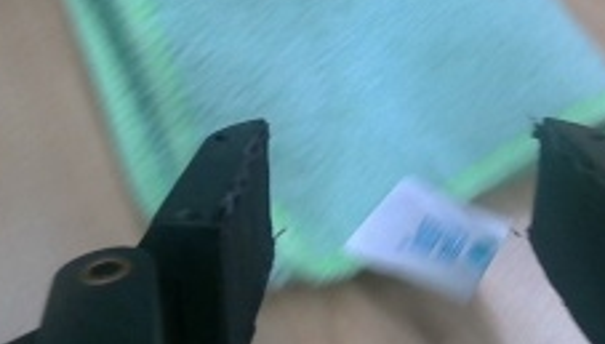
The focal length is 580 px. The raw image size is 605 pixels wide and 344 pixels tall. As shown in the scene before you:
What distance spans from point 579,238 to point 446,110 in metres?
0.070

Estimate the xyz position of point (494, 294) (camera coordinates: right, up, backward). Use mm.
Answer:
(47, -30, -141)

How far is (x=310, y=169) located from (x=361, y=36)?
4.2 centimetres

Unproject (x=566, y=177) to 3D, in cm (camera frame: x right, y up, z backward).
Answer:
(4.1, -0.1, -8.6)

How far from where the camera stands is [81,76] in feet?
0.633

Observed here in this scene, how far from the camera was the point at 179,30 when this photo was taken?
0.161 meters

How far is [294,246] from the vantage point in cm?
14.7

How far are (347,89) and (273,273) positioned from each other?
52 millimetres

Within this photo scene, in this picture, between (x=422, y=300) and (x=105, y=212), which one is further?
(x=105, y=212)

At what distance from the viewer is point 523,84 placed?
0.148 m

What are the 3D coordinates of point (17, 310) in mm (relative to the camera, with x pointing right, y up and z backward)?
(-75, -36, -162)

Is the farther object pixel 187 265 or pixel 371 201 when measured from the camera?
pixel 371 201

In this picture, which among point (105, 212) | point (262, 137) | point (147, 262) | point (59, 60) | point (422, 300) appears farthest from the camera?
point (59, 60)

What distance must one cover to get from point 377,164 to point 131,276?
0.089 m

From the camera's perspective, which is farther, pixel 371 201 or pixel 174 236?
pixel 371 201

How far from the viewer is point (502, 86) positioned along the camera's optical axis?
5.86 inches

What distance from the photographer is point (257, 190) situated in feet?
0.290

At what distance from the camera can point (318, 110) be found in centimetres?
15.4

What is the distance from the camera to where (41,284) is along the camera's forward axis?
0.164 metres

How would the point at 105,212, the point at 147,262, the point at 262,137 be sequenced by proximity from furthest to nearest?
the point at 105,212, the point at 262,137, the point at 147,262

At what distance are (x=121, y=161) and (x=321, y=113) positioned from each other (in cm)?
6.3

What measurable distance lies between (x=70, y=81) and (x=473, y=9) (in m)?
0.129

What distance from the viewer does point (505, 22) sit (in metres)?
0.153
